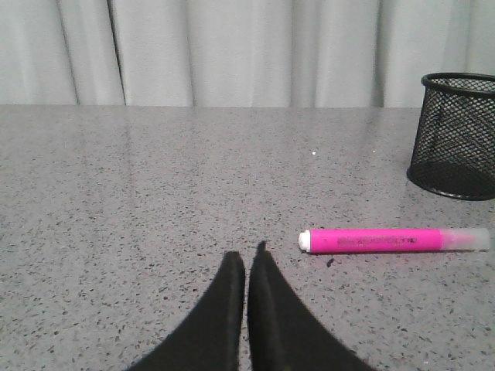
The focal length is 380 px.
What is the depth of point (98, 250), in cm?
26.4
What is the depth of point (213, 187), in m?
0.354
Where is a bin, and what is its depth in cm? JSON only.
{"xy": [454, 135], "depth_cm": 32.8}
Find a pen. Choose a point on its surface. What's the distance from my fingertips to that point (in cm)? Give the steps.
Where the fingertips would meet: pixel (246, 278), depth ≈ 11.6 cm
Pen: pixel (392, 240), depth ≈ 26.2 cm
Forward = object depth − fingertip depth = 26.2 − 11.6 = 14.6 cm
Right of the fingertips ≈ 9.9 cm
Down from the fingertips ≈ 1.5 cm
Total distance = √(forward² + right² + down²) = √(14.6² + 9.9² + 1.5²) = 17.7 cm
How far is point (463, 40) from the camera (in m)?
0.593
